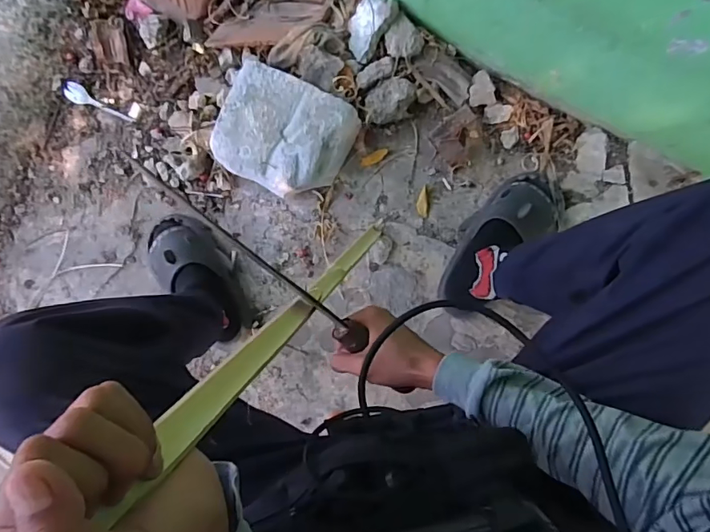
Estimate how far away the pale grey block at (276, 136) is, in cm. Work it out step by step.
Opposite edges: (222, 104), (344, 163)
Actual size across the line of sight ≈ 24.7 cm
Size in the image = √((344 − 222)² + (163 − 104)²) = 136 px
Focal length ≈ 490 px
Distance = focal length × actual size ÷ size in the image = 490 × 24.7 ÷ 136 = 89.0 cm
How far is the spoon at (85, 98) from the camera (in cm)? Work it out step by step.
Opposite edges: (64, 80), (131, 122)
Actual size across the line of sight ≈ 16.1 cm
Size in the image = √((131 − 64)² + (122 − 80)²) = 79 px
Distance = focal length × actual size ÷ size in the image = 490 × 16.1 ÷ 79 = 99.9 cm
